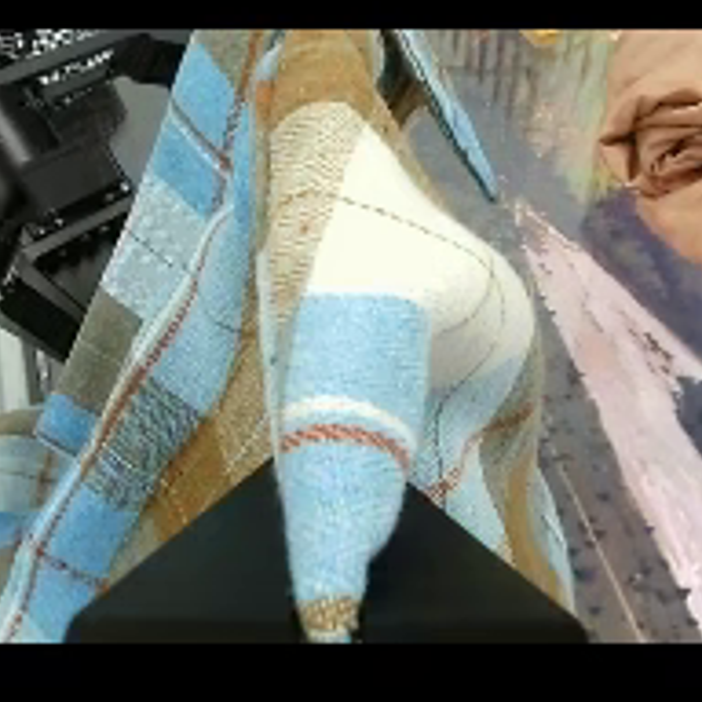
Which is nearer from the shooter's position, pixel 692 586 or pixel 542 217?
pixel 692 586

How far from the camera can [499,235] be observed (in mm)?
613

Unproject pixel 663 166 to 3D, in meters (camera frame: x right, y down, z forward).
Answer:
(0.232, -0.137, 0.639)

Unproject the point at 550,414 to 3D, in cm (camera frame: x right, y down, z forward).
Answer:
(11.5, 3.7, 48.7)

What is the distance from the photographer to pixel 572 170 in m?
0.672

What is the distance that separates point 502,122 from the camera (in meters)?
0.725

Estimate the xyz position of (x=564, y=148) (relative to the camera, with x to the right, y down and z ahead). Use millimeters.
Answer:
(173, -164, 693)

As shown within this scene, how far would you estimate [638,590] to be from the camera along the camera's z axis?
0.405 m

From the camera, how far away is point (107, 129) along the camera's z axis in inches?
29.58

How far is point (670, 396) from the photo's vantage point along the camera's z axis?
49.5 cm

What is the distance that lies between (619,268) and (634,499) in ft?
0.646

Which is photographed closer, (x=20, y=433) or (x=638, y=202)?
(x=20, y=433)

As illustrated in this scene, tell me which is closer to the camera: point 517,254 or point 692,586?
point 692,586

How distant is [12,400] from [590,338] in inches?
14.34

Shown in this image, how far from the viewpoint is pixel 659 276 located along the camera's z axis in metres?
0.578

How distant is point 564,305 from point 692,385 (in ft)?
0.318

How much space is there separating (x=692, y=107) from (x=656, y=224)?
91mm

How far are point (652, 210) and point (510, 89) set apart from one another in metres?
0.217

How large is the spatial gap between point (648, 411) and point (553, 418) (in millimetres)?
55

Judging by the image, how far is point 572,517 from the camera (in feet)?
1.432

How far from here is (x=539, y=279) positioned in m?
0.577
